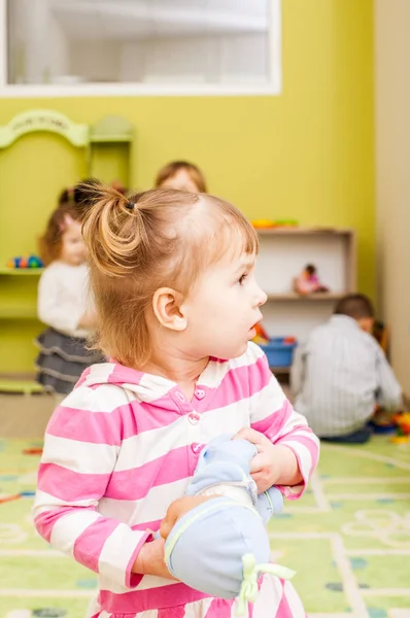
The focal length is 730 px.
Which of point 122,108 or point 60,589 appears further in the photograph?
point 122,108

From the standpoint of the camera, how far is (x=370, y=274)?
3.73 metres

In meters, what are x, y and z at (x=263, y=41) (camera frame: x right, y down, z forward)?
(0.29, -1.34, 3.69)

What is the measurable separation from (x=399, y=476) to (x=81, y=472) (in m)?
1.50

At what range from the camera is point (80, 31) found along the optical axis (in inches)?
145

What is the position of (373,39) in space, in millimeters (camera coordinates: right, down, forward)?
(837, -1339, 3654)

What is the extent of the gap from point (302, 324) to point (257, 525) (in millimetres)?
3102

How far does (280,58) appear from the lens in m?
3.67

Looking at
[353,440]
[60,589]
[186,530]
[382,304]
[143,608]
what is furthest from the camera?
[382,304]

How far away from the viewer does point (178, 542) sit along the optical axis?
2.07 feet

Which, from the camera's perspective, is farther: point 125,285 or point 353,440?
point 353,440

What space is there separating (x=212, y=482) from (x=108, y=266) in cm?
25

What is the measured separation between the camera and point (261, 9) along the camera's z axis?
3.68 meters

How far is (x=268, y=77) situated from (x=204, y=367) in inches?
123

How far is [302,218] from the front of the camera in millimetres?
3713

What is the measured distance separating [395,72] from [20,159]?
1.86 m

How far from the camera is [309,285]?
3.54m

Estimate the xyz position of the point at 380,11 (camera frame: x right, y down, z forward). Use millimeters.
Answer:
(839, -1419, 3510)

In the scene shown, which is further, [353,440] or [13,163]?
[13,163]

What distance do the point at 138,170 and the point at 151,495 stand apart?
310 cm

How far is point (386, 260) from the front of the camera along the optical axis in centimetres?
349

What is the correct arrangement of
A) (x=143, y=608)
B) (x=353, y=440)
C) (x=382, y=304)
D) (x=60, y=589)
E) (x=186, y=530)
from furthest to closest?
(x=382, y=304) > (x=353, y=440) > (x=60, y=589) > (x=143, y=608) > (x=186, y=530)

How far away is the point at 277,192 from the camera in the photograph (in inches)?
146
